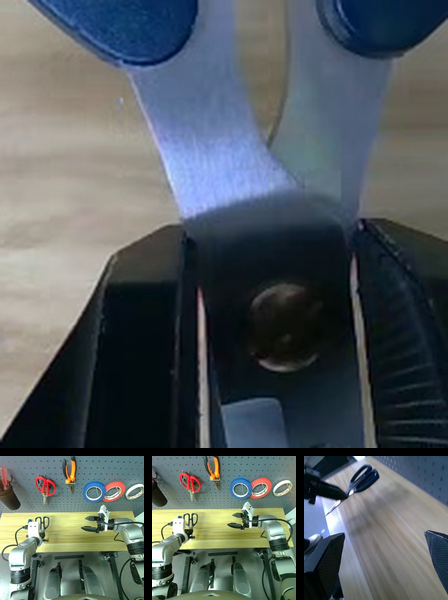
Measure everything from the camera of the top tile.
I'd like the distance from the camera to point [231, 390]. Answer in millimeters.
About 99 mm from the camera.
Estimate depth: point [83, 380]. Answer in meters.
Approximately 0.072 m.
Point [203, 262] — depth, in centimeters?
About 9.4 cm.
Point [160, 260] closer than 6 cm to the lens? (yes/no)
no
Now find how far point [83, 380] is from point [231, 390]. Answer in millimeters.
Looks like 30 mm.
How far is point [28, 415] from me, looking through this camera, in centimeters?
7.1 cm, roughly.
